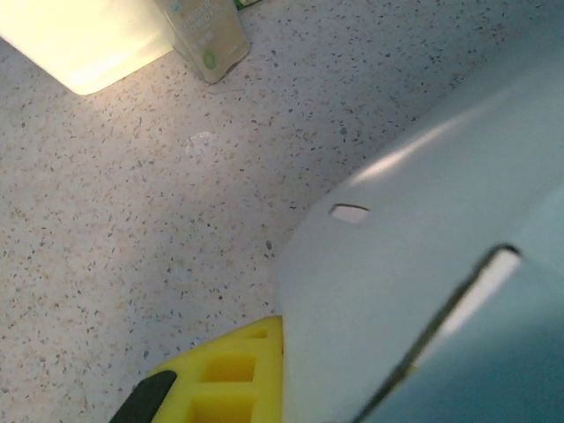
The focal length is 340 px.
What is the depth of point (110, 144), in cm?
25.2
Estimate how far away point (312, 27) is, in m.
0.247
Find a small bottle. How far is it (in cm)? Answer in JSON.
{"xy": [206, 25], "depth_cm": 20.7}
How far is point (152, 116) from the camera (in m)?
0.252
